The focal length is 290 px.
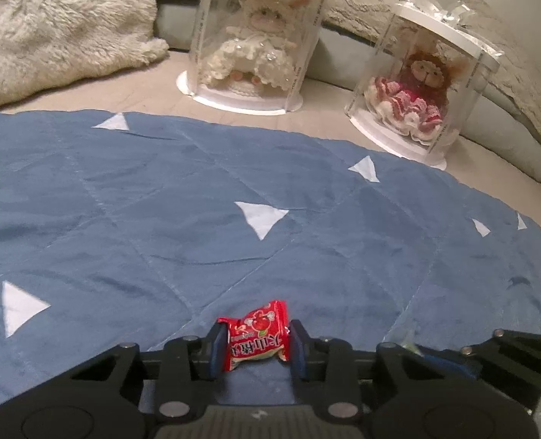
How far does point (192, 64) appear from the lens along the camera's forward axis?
0.359 m

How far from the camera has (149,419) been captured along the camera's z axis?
0.160 feet

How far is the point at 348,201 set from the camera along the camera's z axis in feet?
0.828

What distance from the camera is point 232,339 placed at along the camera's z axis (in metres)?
0.132

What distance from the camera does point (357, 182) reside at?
0.274 meters

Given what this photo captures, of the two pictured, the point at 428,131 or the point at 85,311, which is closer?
the point at 85,311

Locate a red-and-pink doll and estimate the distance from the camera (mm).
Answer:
(420, 92), 377 mm

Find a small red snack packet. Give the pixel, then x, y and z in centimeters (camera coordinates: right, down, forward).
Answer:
[257,335], at (-0.6, 5.7, 13.2)

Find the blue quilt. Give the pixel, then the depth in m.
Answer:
(183, 218), 0.199 m

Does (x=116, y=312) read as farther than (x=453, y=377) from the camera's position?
Yes

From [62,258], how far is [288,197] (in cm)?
18.0

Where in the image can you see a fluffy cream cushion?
[49, 38]

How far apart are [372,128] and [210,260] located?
1.142ft

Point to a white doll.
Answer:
(255,46)

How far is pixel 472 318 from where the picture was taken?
7.87 inches

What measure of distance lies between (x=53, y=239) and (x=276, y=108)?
33.0cm

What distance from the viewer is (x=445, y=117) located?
34.4cm

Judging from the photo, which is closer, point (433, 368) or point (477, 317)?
point (433, 368)

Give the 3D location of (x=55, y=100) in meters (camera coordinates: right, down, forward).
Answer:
(-0.287, -0.178, 0.283)

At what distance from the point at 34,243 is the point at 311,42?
1.283 feet

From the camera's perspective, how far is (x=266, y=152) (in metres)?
0.271

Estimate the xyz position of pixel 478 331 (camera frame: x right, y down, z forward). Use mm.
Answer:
(190, 92, 193)
